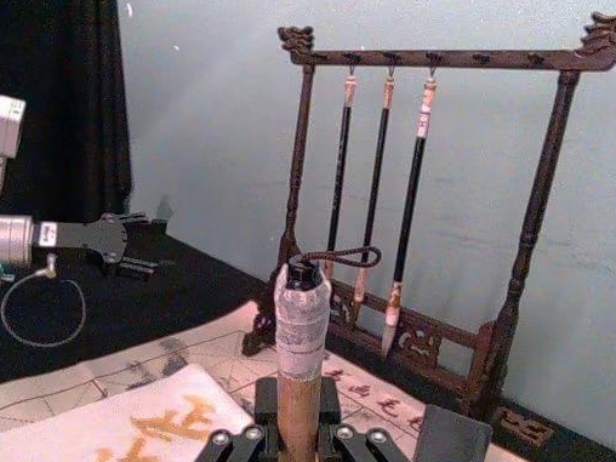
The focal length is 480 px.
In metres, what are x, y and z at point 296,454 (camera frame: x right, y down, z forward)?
(-0.004, 0.067, 0.142)

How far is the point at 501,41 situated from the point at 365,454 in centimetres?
48.1

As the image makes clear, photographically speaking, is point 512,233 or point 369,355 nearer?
point 512,233

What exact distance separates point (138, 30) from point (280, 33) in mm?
581

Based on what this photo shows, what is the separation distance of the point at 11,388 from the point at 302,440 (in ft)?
1.435

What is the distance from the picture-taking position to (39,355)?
511mm

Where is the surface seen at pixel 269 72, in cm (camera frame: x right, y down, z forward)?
(-5.9, -24.2, 72.7)

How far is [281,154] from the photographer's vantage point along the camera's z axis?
0.735 metres

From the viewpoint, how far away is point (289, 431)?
0.138 m

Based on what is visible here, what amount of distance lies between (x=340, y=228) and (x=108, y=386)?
35.9 centimetres

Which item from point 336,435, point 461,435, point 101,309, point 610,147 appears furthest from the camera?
point 101,309

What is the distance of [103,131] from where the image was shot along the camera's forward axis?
1.031m

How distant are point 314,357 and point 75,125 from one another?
106.9 cm

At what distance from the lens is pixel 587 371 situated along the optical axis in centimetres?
48.1

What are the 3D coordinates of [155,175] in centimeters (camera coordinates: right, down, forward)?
(-32.5, -11.9, 100.2)

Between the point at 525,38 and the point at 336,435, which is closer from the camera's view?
the point at 336,435

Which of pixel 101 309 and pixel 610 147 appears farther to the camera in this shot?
pixel 101 309

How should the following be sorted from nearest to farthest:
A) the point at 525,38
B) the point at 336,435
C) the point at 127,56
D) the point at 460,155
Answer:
the point at 336,435
the point at 525,38
the point at 460,155
the point at 127,56

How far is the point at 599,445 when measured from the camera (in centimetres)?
47.2

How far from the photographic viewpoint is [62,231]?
495 millimetres

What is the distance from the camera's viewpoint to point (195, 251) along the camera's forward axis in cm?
91.3

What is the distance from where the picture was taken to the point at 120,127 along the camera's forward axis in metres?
1.045

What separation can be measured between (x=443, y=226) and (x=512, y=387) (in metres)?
0.192
